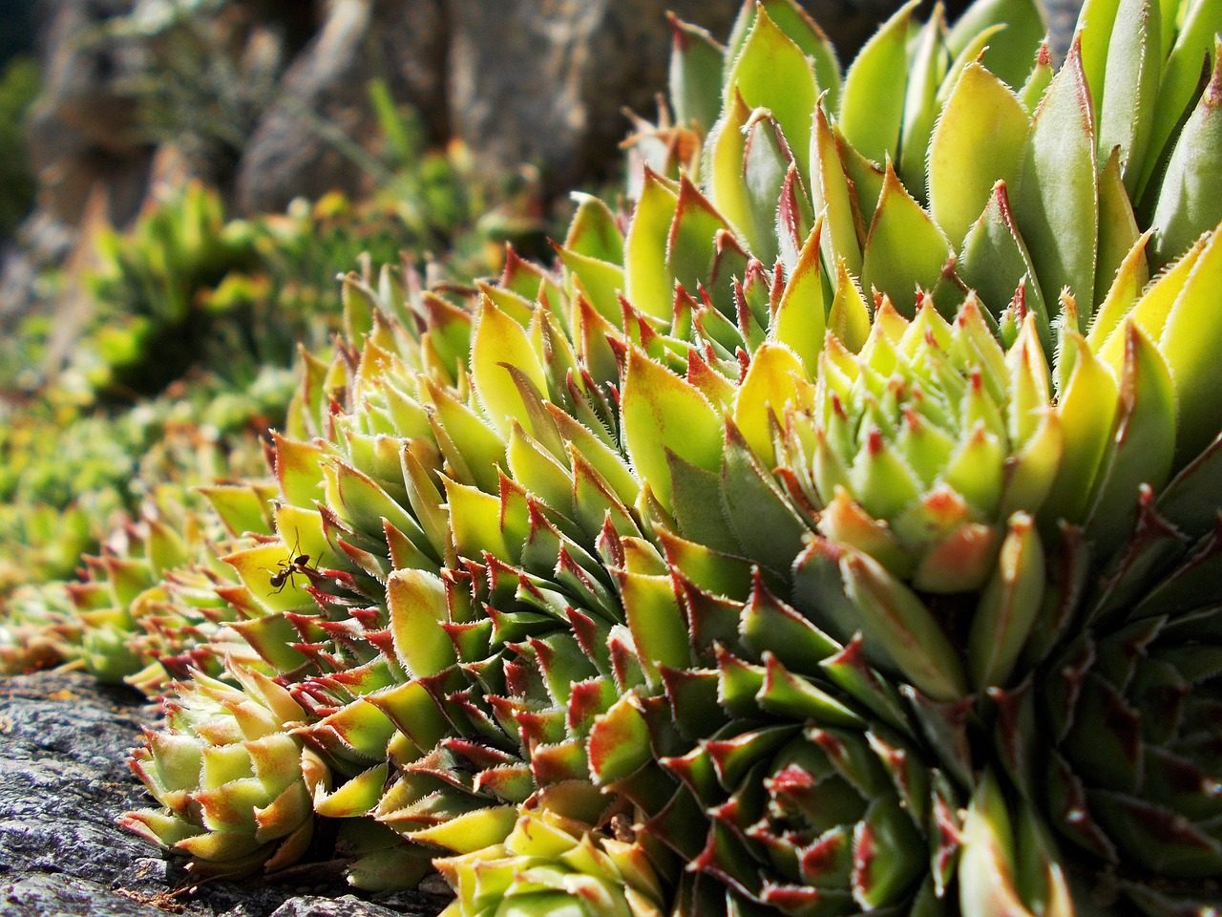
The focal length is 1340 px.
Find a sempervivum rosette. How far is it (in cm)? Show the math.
Location: (226, 777)
Edge pixels: (229, 667), (231, 874)
Size in pixels = sqrt((231 - 229)^2 + (874 - 667)^2) = 207 px
Physical size ≈ 2.9 cm
Distance = focal length * physical size / size in pixels = 1340 * 2.9 / 207 = 18.8 cm
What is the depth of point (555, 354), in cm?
19.4
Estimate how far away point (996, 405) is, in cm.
15.1
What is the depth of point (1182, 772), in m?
0.143
